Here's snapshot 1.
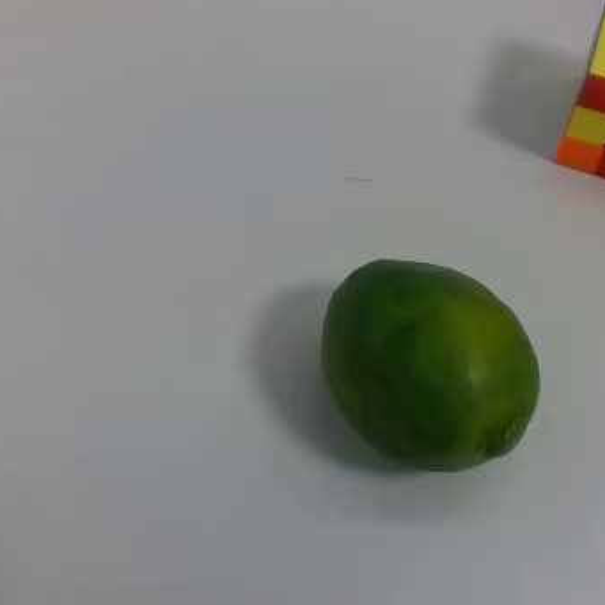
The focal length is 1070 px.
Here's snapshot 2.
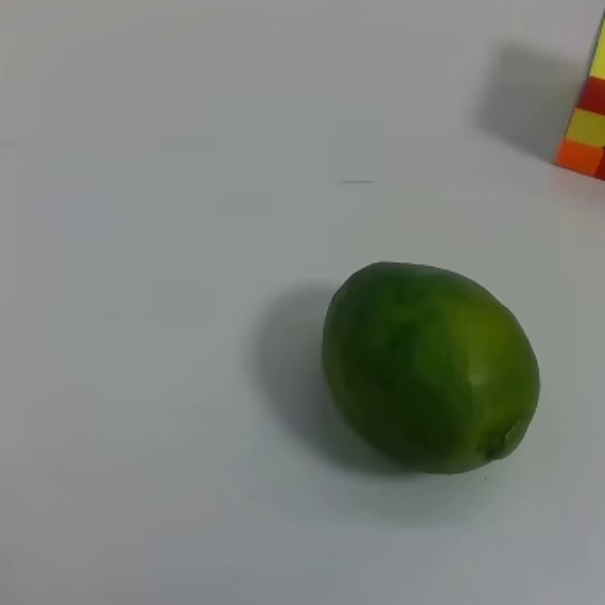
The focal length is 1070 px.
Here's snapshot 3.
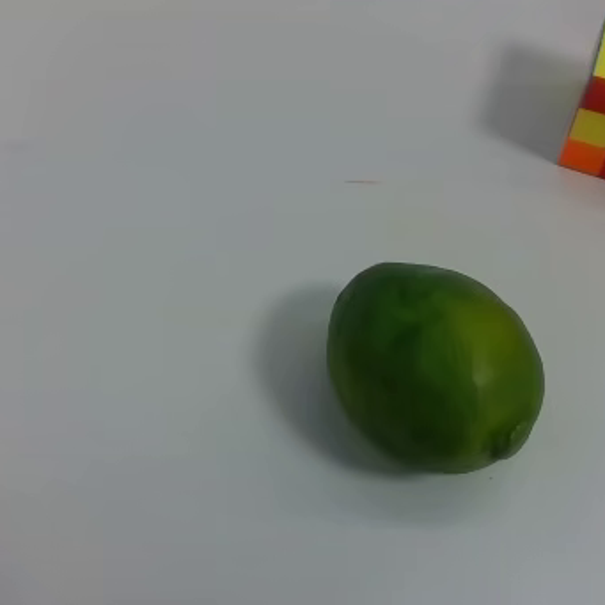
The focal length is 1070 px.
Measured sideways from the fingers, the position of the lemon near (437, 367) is 25 mm right.
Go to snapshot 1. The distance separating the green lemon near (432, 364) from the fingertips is 155 mm.
